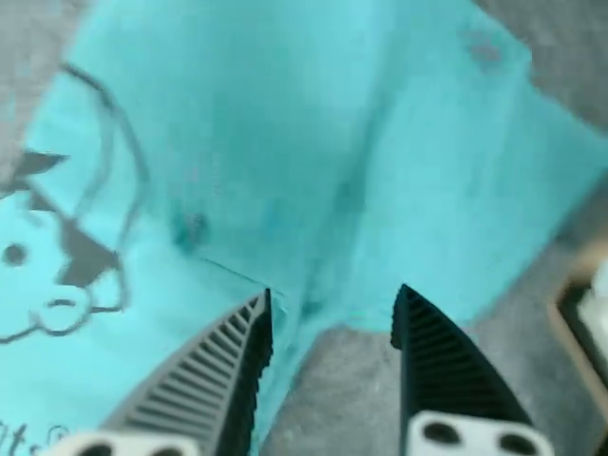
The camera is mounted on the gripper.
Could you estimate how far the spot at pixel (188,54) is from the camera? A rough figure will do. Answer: 17 centimeters
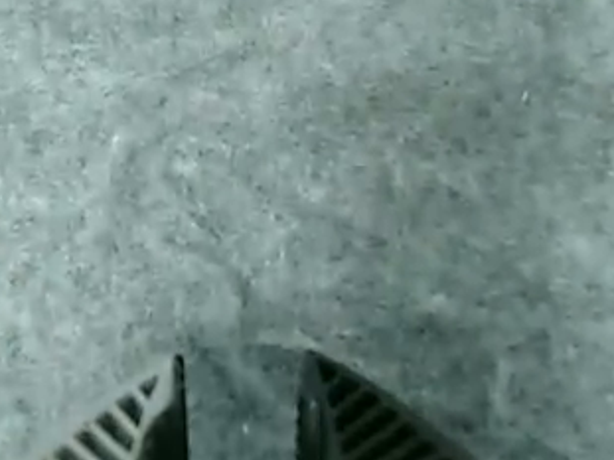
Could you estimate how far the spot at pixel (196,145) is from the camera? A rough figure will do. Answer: 15 centimeters
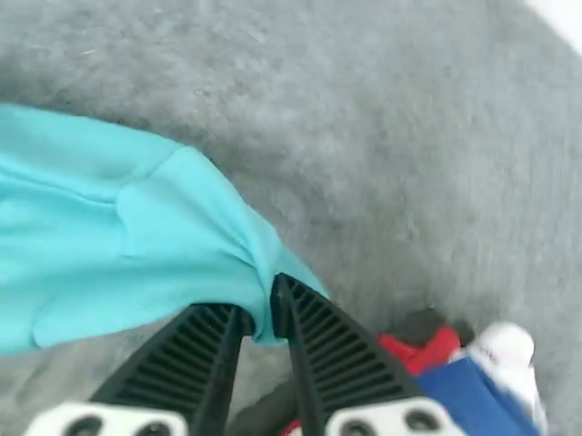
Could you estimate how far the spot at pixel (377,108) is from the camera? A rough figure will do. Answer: 28 centimeters
